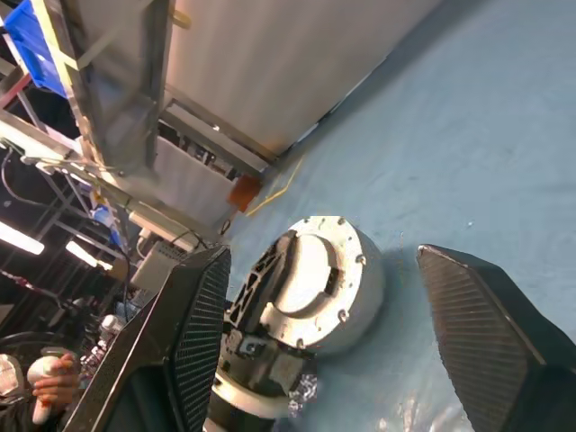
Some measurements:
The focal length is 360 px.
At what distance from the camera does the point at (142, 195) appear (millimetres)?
961 mm

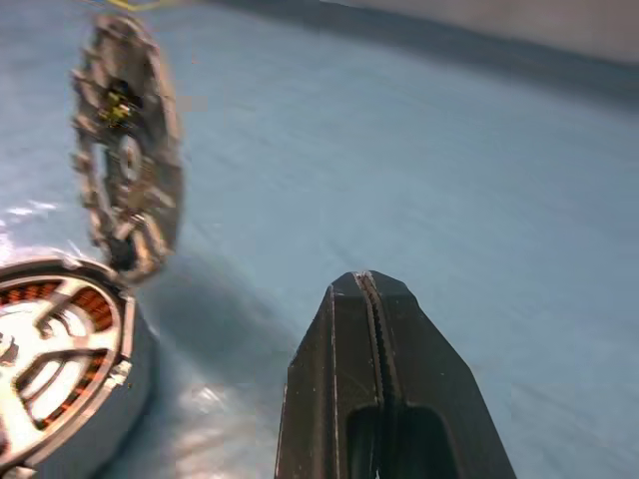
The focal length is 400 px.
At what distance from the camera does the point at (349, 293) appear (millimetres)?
82 mm

